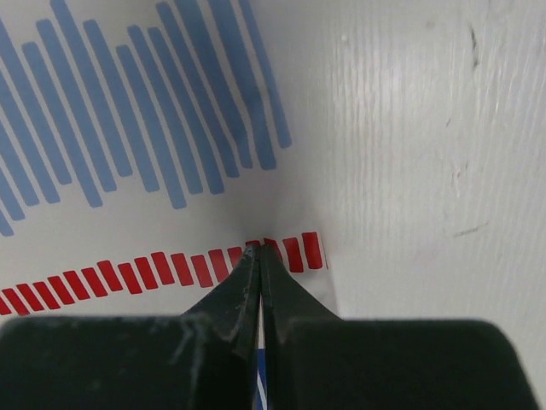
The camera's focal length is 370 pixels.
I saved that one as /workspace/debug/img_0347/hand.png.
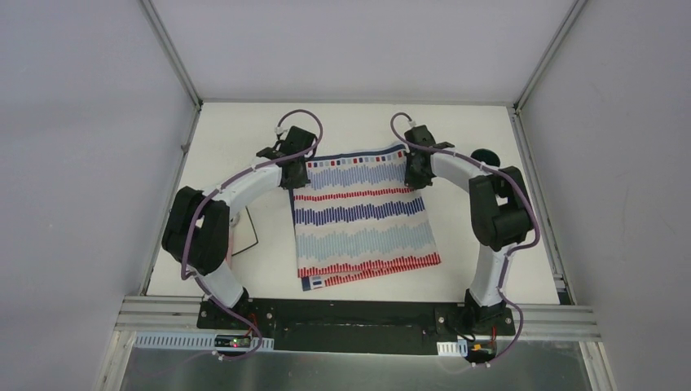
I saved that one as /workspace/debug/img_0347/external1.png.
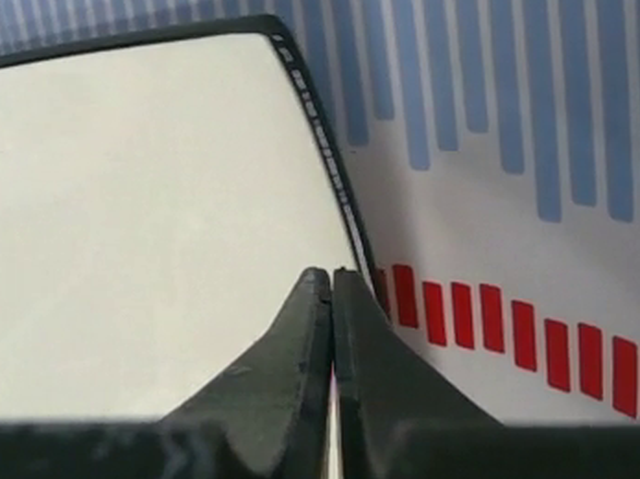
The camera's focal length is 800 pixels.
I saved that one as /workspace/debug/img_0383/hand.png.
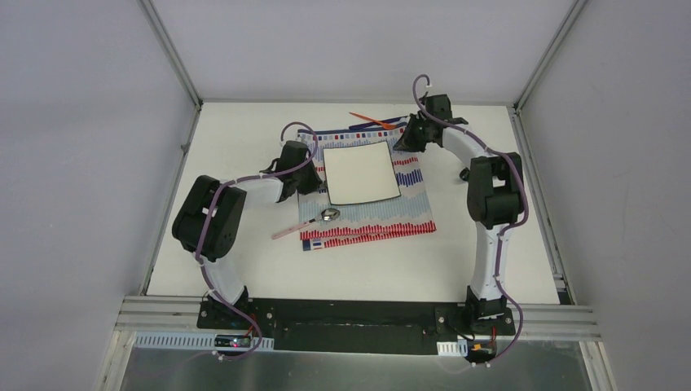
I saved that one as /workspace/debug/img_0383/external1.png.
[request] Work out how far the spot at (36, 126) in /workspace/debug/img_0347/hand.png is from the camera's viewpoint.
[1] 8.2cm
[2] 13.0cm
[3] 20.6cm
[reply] 2
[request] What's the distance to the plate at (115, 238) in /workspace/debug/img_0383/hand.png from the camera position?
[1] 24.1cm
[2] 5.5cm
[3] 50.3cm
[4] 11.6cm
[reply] 1
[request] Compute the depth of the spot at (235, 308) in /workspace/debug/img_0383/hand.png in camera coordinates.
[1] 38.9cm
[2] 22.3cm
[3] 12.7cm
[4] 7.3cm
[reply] 2
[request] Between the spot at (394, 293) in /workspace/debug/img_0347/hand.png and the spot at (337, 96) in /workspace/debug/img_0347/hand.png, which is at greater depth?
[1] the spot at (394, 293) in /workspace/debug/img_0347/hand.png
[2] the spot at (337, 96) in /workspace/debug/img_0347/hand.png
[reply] 1
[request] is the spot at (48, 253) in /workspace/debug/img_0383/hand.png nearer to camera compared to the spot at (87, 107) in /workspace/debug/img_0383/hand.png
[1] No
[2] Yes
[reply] 1
